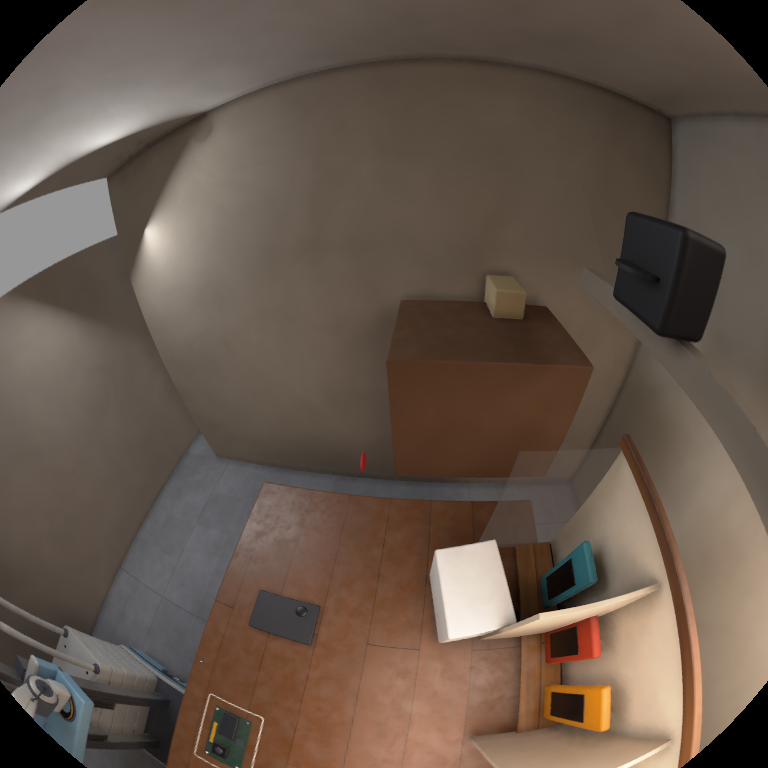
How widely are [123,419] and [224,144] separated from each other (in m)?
1.84

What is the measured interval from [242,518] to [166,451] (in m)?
0.94

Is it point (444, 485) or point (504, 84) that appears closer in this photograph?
point (504, 84)

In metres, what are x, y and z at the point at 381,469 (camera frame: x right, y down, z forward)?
(-0.016, 0.545, 1.812)

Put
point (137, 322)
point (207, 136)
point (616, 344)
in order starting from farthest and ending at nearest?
1. point (137, 322)
2. point (616, 344)
3. point (207, 136)

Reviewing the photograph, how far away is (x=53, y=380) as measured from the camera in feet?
2.97

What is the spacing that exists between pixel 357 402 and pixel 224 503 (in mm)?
1269

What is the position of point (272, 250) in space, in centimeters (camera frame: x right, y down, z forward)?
(-45.5, -54.5, 105.0)

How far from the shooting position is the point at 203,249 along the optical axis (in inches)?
41.78

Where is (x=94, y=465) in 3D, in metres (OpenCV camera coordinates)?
(-1.888, 0.531, 1.184)

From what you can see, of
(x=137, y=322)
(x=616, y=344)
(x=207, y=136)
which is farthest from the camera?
(x=137, y=322)

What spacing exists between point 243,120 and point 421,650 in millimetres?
1836

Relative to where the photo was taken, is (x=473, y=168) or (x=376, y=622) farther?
(x=473, y=168)

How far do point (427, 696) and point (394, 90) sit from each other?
70.16 inches

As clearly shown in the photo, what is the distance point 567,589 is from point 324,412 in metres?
1.37

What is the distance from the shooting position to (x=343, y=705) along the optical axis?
410 millimetres

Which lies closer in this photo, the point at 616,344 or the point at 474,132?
the point at 474,132

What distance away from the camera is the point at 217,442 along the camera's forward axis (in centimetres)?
195.3

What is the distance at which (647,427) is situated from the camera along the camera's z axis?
941 millimetres

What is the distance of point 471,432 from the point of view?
0.86 metres

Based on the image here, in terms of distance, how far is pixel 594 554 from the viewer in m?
0.48

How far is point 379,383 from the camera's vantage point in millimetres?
1392

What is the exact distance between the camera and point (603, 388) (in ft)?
3.98
